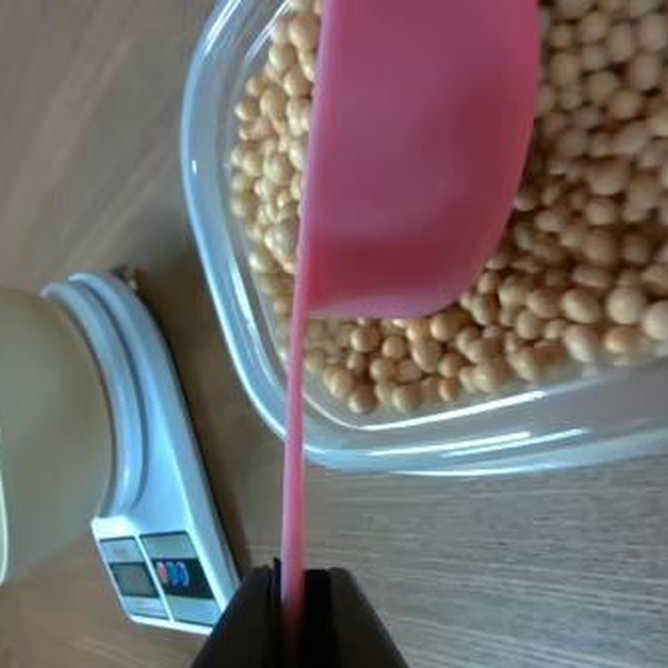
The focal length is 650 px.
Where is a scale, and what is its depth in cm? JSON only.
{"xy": [155, 524], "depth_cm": 36.1}
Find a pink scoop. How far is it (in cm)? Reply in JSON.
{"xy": [386, 69], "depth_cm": 8.4}
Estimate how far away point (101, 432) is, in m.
0.326
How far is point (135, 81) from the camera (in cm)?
33.5
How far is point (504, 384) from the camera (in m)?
0.136
